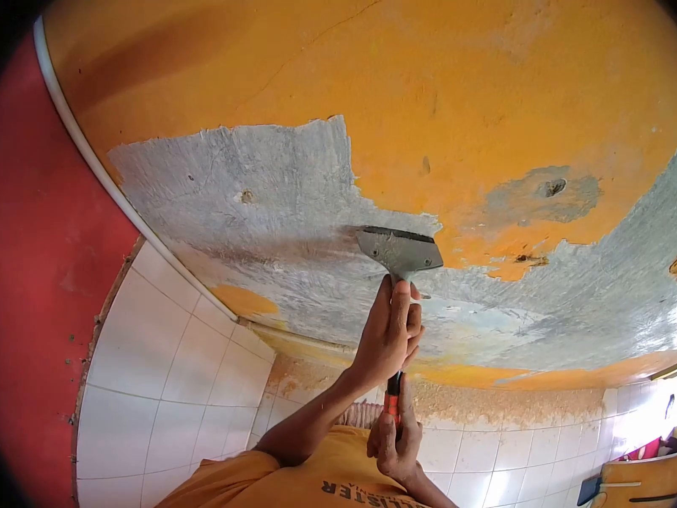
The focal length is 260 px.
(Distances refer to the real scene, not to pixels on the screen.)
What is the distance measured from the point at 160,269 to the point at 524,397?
2070 millimetres

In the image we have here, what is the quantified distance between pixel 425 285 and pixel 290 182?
25.4 centimetres

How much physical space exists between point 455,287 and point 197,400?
96.5cm

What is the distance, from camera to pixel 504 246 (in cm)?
26.4

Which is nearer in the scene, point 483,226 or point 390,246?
point 483,226

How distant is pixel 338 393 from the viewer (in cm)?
28.5

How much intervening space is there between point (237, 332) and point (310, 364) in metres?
0.641

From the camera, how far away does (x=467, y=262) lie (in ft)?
1.016

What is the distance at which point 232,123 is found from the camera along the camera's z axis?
0.726 ft

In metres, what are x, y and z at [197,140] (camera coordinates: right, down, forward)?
(-0.164, -0.131, 0.248)

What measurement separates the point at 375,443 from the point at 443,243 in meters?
0.288

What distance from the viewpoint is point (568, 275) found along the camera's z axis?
10.26 inches

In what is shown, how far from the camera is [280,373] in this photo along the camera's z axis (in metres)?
1.496

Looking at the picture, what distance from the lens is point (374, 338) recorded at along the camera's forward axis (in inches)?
10.92

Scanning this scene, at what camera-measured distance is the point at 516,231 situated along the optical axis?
235mm

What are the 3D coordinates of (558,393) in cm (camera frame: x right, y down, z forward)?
(162.1, 103.0, 119.5)

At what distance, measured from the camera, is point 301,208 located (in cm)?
31.4

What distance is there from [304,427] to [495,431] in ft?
5.328

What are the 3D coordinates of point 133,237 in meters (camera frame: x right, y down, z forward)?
(-0.472, -0.044, 0.458)

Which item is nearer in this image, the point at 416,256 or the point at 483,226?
the point at 483,226
